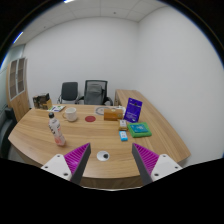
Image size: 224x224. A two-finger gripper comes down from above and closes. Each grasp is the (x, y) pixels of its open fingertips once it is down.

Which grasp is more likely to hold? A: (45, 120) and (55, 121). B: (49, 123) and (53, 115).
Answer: B

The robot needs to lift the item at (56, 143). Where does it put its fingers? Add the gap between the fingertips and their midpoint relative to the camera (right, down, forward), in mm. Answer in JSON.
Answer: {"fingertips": [[46, 122], [59, 117]], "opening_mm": 76, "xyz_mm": [-291, 39, 355]}

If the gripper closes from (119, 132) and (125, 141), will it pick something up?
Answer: Yes

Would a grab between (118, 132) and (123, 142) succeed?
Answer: Yes

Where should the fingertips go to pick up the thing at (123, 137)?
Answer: [[117, 137], [128, 135]]

